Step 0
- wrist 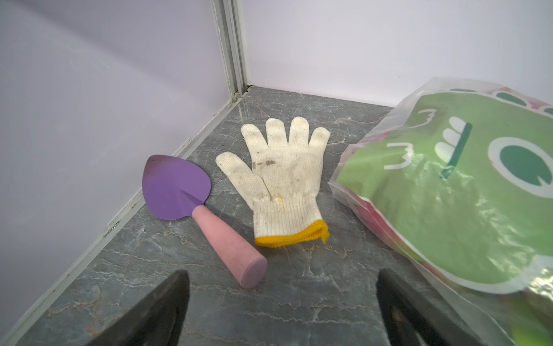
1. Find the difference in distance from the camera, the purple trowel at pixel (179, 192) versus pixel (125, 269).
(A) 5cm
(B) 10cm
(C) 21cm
A
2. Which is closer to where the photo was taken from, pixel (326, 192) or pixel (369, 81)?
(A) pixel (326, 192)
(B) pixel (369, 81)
A
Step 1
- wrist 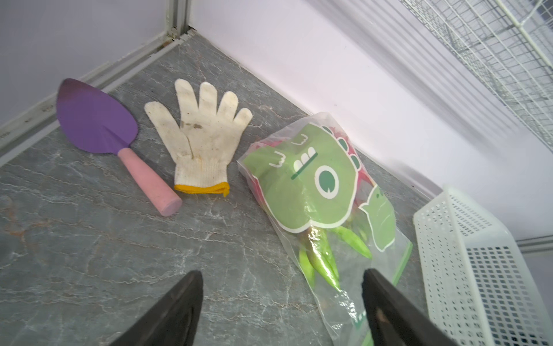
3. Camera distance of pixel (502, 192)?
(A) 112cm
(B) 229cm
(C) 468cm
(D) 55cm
D
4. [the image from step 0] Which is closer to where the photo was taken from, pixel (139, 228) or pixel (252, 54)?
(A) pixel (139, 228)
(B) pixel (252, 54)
A
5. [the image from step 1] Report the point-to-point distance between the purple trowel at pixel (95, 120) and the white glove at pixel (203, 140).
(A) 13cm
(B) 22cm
A
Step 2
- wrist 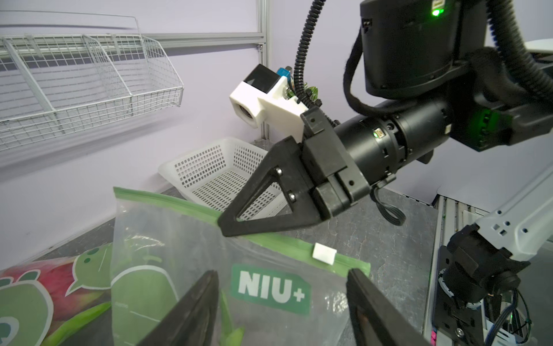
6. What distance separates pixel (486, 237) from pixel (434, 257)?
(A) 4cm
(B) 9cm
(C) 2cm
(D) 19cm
D
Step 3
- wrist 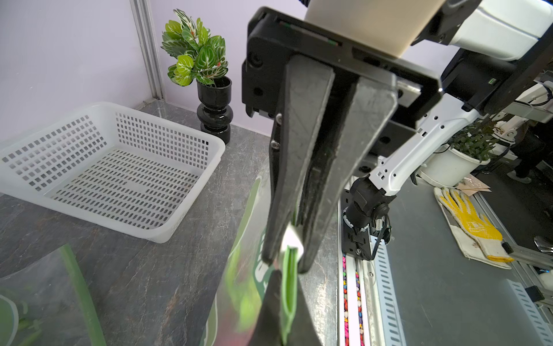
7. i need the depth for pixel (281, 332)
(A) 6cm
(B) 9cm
A
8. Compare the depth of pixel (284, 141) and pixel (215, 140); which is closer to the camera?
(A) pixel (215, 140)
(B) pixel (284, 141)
B
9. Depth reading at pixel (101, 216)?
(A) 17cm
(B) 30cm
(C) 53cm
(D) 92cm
B
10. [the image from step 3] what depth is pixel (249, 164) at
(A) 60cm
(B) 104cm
A
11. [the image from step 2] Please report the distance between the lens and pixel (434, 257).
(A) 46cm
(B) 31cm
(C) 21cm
A
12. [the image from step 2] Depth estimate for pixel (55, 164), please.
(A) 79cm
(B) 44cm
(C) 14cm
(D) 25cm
B
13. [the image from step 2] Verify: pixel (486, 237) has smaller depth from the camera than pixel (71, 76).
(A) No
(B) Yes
B
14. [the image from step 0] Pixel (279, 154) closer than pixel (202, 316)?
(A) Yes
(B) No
B
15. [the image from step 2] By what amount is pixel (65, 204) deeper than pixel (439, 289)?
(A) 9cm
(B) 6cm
A
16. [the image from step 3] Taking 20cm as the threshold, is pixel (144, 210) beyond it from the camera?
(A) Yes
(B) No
A
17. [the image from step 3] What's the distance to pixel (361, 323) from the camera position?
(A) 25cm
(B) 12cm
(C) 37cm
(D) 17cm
C
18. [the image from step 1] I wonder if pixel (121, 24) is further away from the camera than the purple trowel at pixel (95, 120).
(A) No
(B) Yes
B
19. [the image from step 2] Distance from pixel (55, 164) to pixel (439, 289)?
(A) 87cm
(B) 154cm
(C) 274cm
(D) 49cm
A
